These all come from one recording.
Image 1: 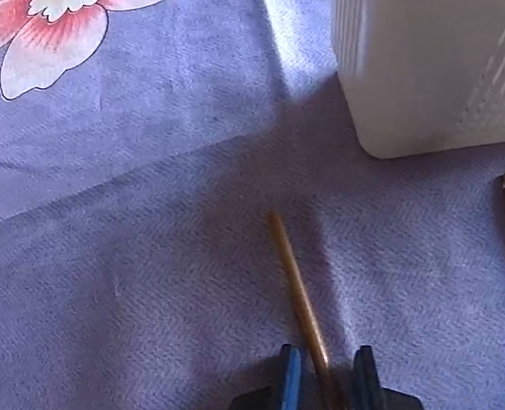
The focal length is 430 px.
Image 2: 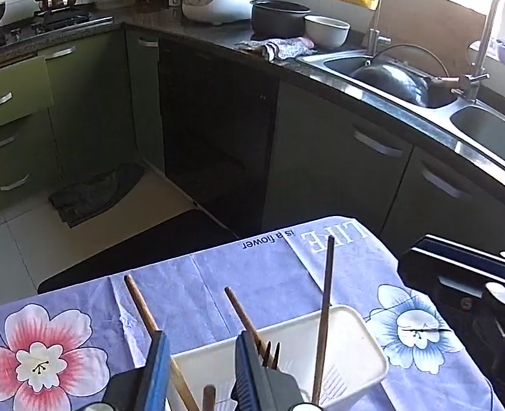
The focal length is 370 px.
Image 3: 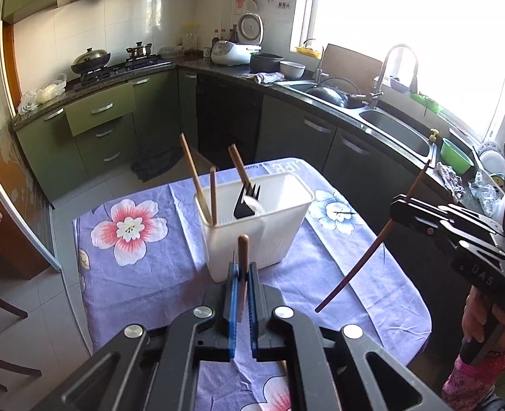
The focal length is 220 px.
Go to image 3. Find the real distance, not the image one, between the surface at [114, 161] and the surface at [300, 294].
1686 mm

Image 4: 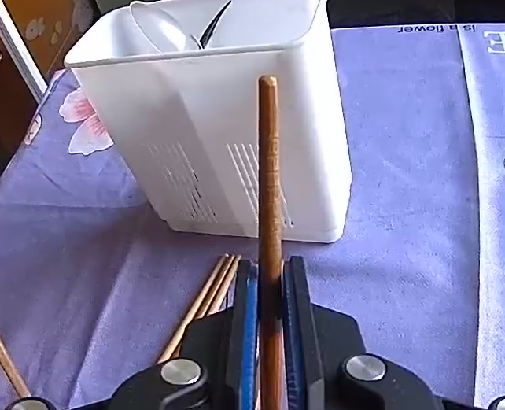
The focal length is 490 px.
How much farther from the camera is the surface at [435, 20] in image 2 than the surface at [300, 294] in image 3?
688 mm

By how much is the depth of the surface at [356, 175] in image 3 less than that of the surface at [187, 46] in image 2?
364 mm

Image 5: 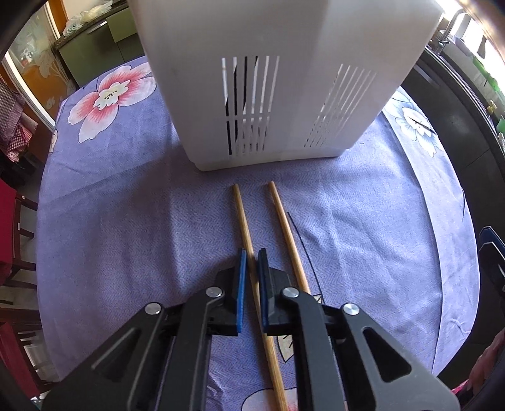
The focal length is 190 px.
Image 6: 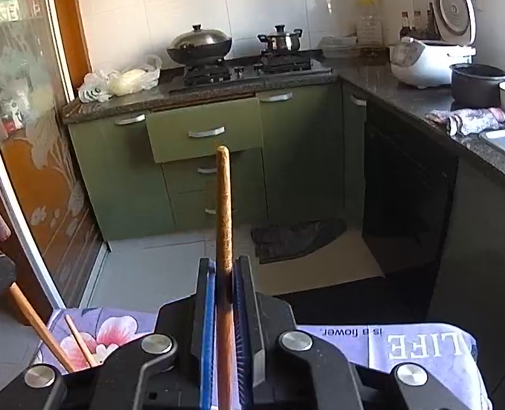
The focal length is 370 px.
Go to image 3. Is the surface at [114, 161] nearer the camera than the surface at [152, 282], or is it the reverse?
the surface at [152, 282]

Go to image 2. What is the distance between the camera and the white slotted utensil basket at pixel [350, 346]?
237 mm

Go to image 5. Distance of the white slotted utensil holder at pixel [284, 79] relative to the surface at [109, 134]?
195 mm

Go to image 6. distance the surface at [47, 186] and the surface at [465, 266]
1495 mm

